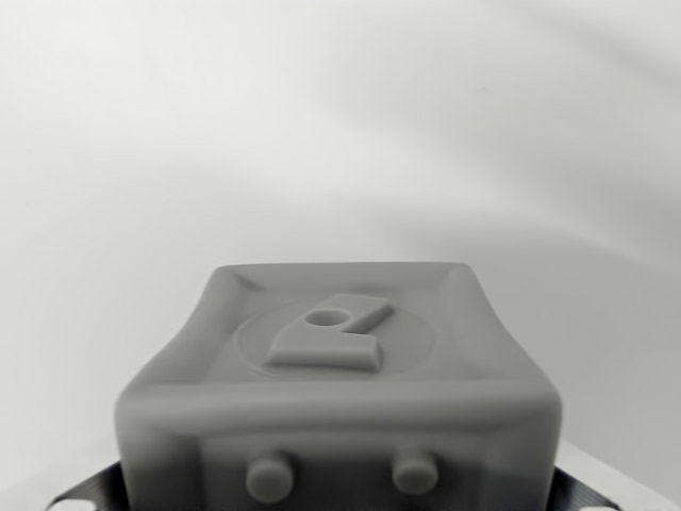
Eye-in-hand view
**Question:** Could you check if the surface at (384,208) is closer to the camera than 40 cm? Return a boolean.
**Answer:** True

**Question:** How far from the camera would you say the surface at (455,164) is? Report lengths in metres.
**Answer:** 0.203 m

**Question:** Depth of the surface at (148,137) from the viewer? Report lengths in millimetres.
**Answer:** 200 mm

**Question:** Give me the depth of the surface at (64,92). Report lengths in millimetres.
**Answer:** 196 mm

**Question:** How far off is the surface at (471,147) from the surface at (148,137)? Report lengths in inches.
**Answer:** 4.7 in

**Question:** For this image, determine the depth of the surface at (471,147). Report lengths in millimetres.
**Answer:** 202 mm

